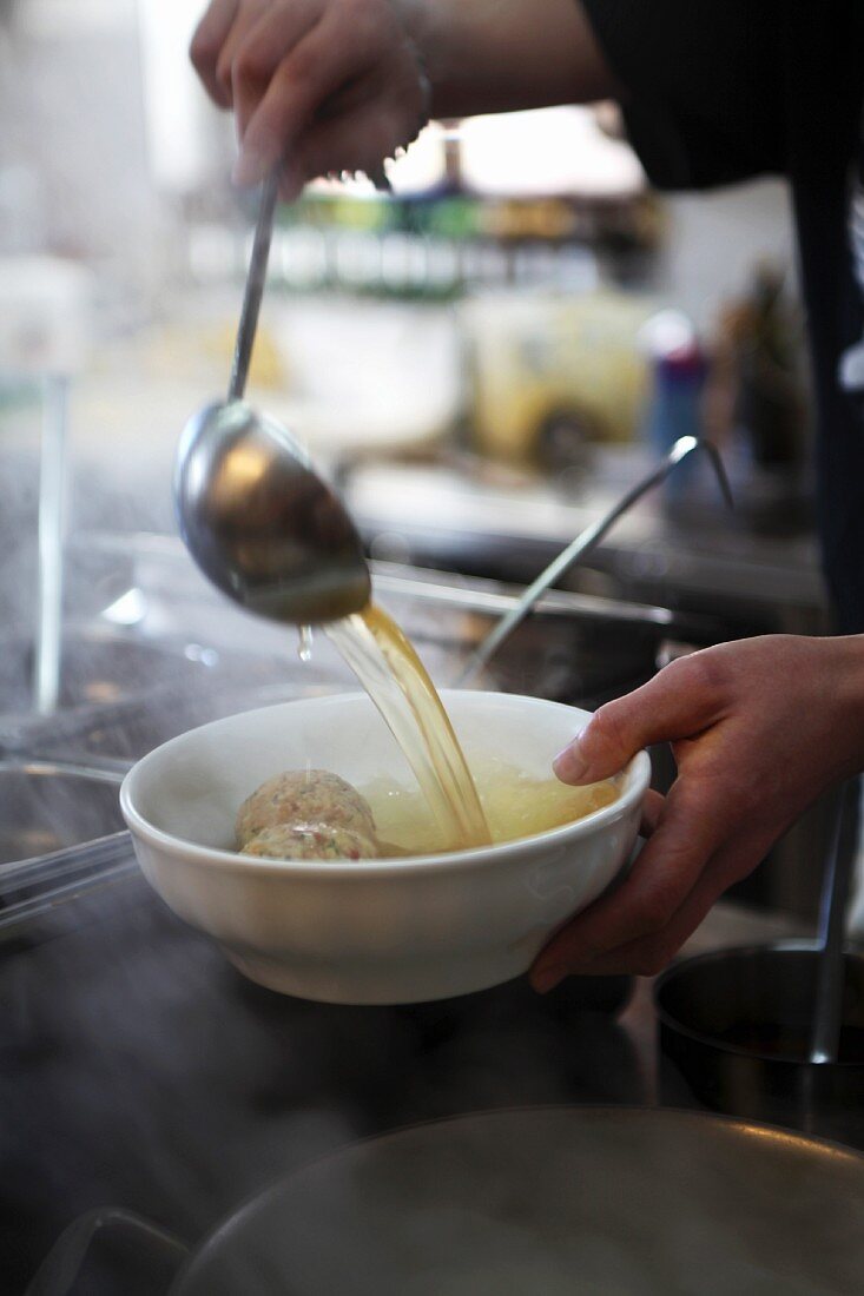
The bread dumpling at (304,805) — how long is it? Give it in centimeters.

5.0 centimetres

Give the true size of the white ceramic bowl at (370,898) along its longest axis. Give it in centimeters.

18.1 centimetres

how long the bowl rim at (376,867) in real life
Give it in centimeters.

18.2 centimetres

